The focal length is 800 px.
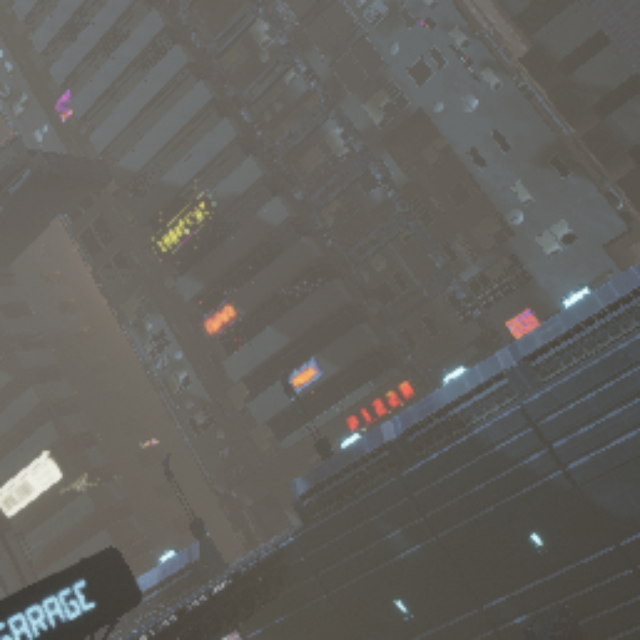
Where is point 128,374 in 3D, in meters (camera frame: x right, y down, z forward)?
(-17.03, 4.79, 68.25)

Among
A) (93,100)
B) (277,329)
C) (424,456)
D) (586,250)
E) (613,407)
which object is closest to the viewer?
(613,407)

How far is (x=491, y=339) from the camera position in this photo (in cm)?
4291

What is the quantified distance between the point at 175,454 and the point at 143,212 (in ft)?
81.8

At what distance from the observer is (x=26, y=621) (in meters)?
21.6

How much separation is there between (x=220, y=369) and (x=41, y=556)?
22.2 m

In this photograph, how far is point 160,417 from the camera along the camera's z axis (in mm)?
68501

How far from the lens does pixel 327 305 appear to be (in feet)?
150

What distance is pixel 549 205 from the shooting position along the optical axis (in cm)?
4340

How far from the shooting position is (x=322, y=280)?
4610 centimetres

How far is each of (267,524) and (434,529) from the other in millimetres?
20297

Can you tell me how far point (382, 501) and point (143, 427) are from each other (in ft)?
119

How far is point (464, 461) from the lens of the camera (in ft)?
109

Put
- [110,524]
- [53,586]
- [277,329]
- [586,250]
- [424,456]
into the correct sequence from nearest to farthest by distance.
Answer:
[53,586]
[424,456]
[586,250]
[277,329]
[110,524]

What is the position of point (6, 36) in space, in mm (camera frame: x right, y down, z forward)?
(-24019, -21603, 57698)

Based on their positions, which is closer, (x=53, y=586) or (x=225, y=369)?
(x=53, y=586)

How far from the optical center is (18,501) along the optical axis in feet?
194

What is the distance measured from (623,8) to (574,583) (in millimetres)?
26671

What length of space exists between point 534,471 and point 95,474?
3739 centimetres

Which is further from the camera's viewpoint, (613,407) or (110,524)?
(110,524)

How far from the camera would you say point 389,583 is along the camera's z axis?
34934mm

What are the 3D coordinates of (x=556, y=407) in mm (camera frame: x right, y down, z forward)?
(8725, 3276, 31571)
